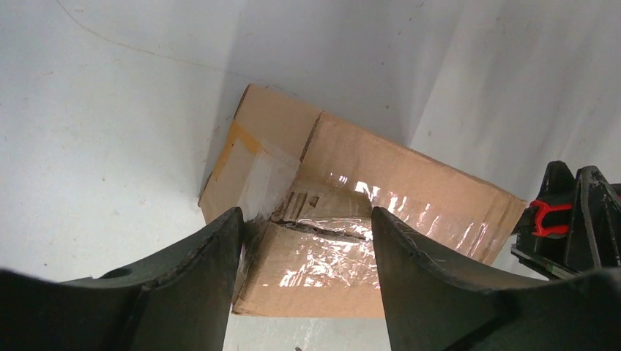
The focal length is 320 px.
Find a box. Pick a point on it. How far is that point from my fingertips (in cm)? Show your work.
Where the fingertips would meet: pixel (307, 213), depth ≈ 14.9 cm
Box: pixel (307, 170), depth ≈ 12.9 cm
Forward = object depth − fingertip depth = 12.9 − 14.9 = -2.0 cm
Right of the fingertips ≈ 0.0 cm
Down from the fingertips ≈ -2.0 cm
Total distance = √(forward² + right² + down²) = √((-2.0)² + 0.0² + (-2.0)²) = 2.8 cm
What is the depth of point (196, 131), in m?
0.221
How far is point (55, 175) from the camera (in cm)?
19.2
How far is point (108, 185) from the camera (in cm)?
20.6
